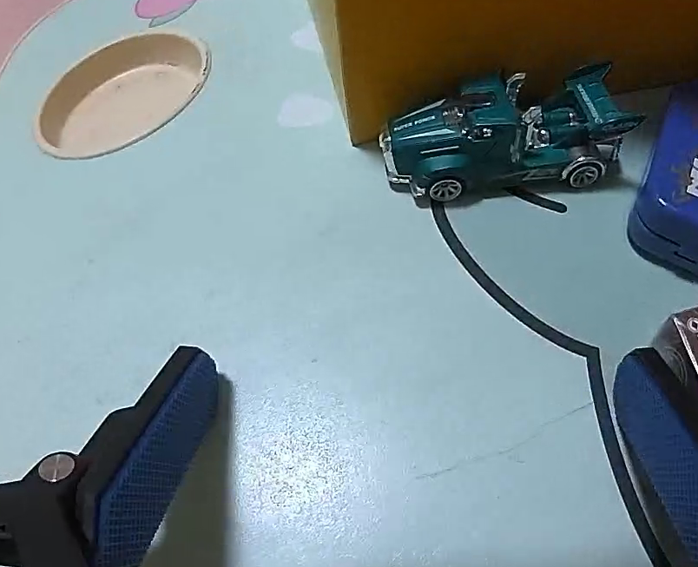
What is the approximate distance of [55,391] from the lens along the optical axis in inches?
5.05

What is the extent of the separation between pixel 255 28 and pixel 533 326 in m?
0.165

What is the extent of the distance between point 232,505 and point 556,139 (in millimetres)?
128

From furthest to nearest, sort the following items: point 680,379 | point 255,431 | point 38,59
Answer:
point 38,59 > point 255,431 > point 680,379

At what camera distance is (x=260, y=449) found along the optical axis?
117 mm

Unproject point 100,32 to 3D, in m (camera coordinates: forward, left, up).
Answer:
(0.219, 0.125, 0.116)

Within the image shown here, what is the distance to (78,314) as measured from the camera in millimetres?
140

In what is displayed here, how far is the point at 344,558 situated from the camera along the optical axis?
103mm

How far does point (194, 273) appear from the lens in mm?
144

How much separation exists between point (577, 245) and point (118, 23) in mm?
228

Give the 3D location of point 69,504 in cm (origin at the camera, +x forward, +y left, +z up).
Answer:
(6.9, 4.3, -3.5)

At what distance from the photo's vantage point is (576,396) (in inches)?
4.53

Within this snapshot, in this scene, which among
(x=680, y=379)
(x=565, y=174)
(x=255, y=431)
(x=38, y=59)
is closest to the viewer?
(x=680, y=379)

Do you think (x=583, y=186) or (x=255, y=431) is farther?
(x=583, y=186)

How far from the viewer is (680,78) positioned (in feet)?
0.525

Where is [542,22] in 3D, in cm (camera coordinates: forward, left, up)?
(12.7, -5.2, 7.1)

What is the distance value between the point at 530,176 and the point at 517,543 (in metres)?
0.098

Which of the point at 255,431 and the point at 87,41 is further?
the point at 87,41

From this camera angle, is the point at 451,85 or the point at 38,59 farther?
the point at 38,59

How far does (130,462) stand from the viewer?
0.079 m

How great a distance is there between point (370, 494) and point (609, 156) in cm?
11.8

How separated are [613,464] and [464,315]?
2.03 inches

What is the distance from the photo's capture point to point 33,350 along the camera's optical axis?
0.443 feet
